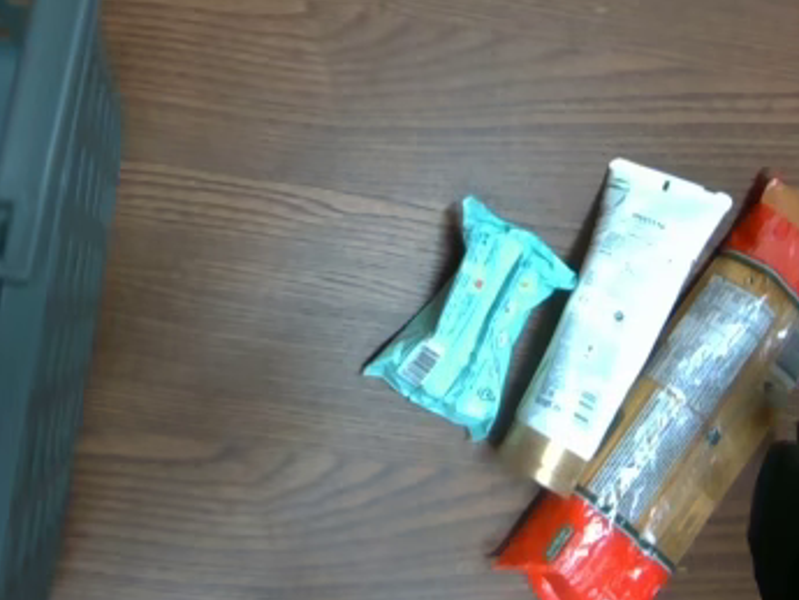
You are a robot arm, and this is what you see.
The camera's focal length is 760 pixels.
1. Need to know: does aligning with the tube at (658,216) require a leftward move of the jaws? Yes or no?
no
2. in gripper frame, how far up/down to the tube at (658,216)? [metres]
0.133m down
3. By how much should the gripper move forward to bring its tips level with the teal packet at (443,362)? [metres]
0.286m
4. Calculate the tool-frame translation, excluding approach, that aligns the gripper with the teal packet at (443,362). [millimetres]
56mm to the right, then 198mm down
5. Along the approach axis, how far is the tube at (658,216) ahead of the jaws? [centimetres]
34.7cm
